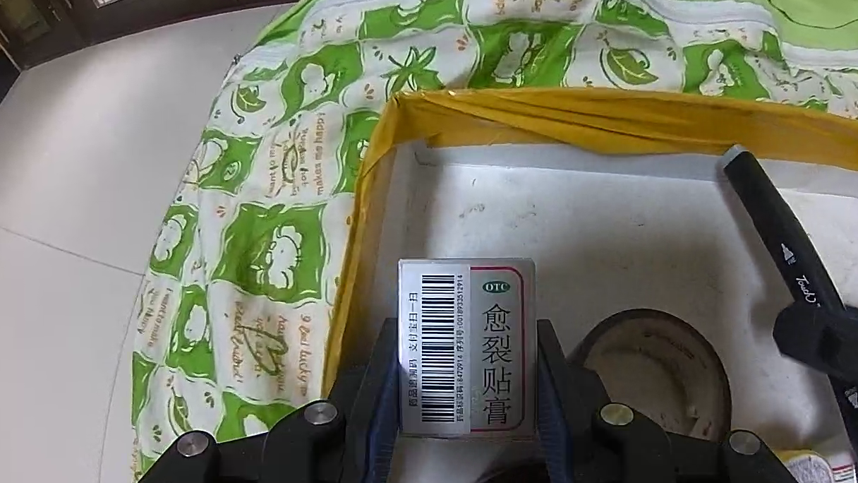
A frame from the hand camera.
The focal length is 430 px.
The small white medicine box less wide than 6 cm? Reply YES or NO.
YES

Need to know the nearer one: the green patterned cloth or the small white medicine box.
the small white medicine box

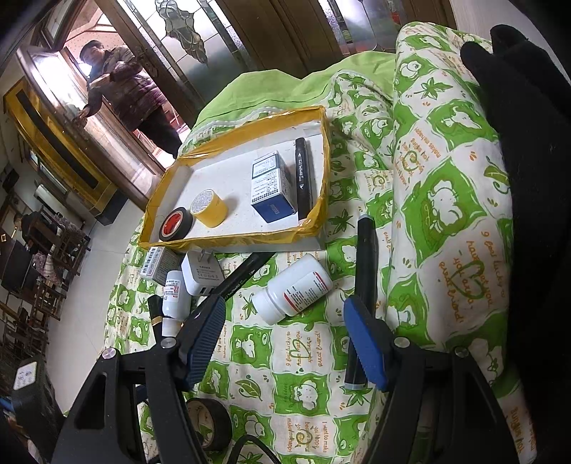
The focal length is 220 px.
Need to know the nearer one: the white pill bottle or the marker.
the white pill bottle

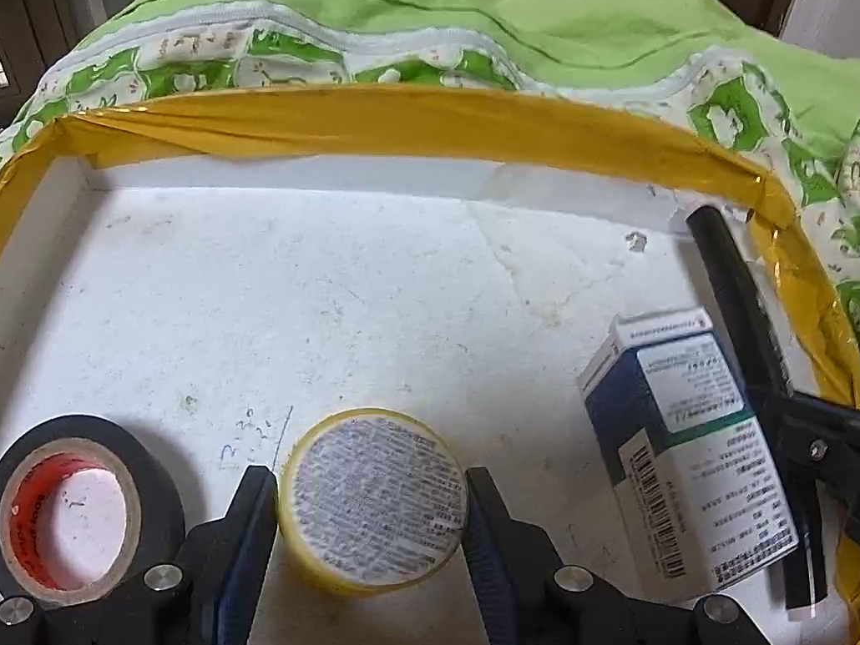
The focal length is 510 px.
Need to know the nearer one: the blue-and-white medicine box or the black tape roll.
the blue-and-white medicine box

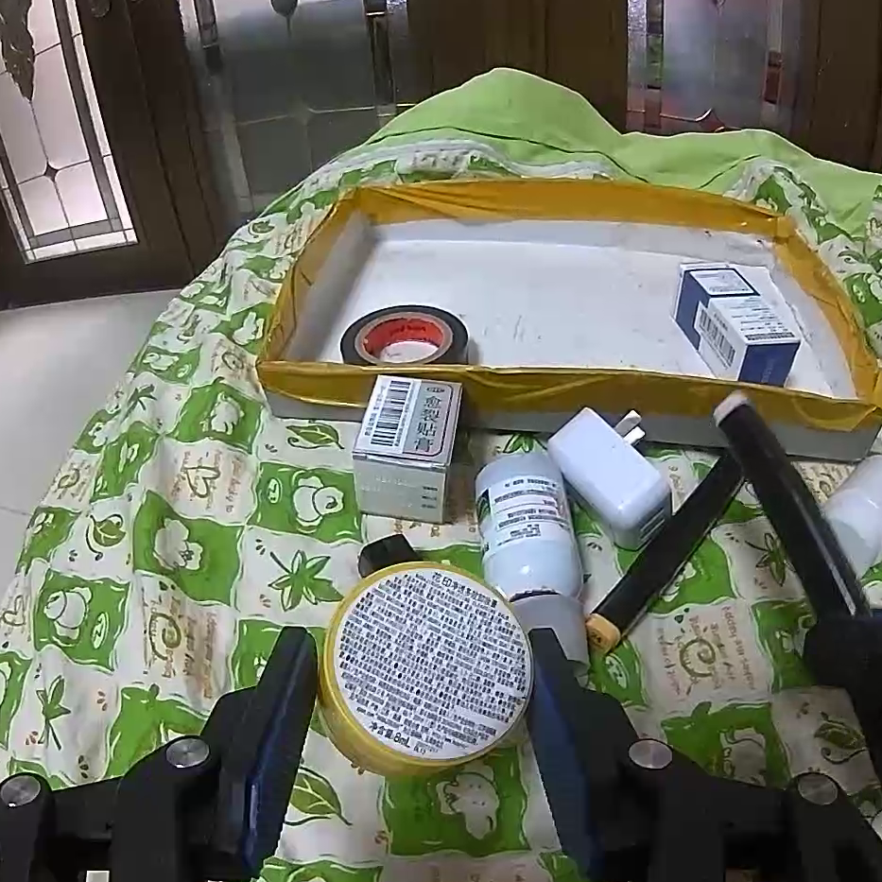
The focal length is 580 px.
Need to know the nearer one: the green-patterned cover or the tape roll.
the green-patterned cover

